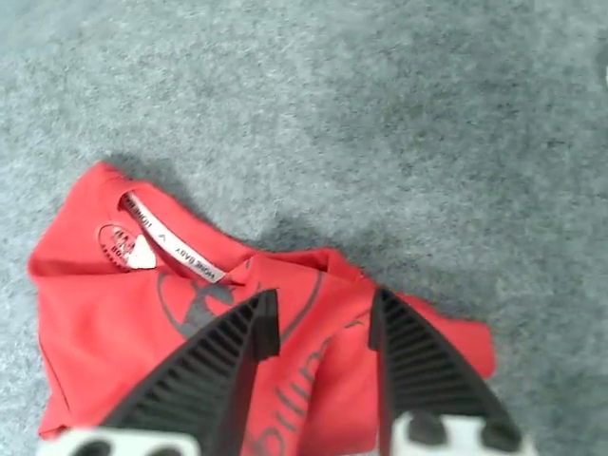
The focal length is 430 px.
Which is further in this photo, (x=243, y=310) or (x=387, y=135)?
(x=387, y=135)

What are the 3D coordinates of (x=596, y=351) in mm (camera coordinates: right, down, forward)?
(153, 63, 223)

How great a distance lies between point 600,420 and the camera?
0.744 ft

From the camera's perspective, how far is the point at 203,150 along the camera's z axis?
232 millimetres

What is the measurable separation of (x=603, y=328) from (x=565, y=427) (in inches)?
2.25

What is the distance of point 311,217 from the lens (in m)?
0.229

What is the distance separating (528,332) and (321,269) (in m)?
0.113

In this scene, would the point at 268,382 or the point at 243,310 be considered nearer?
the point at 243,310

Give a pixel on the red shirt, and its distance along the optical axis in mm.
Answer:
(143, 324), 222 mm

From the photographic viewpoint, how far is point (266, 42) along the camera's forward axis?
0.730ft

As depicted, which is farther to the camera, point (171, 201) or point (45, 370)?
point (45, 370)

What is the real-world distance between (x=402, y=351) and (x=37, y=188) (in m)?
0.231

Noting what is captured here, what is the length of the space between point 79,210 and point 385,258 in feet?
0.538

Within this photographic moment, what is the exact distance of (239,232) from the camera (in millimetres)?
234

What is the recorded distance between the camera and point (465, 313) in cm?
22.7

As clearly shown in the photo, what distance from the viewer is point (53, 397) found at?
238 millimetres

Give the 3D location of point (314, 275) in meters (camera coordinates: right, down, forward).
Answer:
(0.006, 0.022, 0.202)

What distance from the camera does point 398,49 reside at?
217 mm
